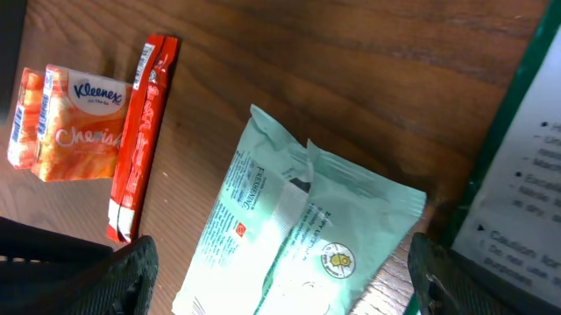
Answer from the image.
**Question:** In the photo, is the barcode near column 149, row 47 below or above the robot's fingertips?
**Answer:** above

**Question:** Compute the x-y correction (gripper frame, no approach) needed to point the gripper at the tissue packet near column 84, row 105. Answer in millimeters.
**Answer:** 126 millimeters to the left, 25 millimeters up

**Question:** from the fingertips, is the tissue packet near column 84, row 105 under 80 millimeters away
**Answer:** no

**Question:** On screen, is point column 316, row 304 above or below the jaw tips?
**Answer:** below

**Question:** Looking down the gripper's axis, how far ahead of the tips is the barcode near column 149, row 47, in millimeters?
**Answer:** 135 millimeters

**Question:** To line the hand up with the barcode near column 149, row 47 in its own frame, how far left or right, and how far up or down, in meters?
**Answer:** 0.089 meters to the left, 0.058 meters up

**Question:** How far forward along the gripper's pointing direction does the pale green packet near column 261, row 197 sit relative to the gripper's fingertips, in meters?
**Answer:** 0.028 meters

